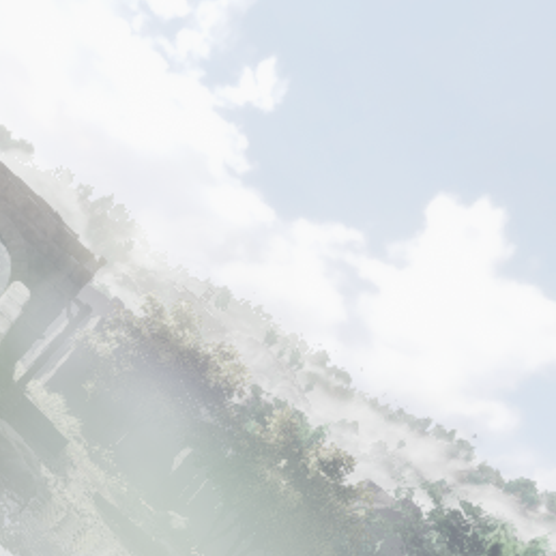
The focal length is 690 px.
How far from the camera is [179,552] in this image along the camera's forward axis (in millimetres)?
28662

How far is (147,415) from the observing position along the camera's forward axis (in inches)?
1346

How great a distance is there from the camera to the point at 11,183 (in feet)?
77.5

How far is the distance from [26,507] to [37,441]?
5054 millimetres

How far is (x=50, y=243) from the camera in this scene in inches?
944

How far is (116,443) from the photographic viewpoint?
33745 millimetres

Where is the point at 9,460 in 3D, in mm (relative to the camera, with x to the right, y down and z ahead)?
(-7590, 5156, 17935)

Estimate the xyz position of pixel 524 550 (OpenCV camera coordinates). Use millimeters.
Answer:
(11461, 13403, 35764)

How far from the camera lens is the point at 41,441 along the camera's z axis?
2346 cm

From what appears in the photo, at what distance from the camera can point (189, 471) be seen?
43.1 meters

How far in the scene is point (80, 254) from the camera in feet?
79.9

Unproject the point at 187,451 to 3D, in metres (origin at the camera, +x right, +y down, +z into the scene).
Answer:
(-6.10, 11.30, 43.40)

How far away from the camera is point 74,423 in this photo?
35629 millimetres
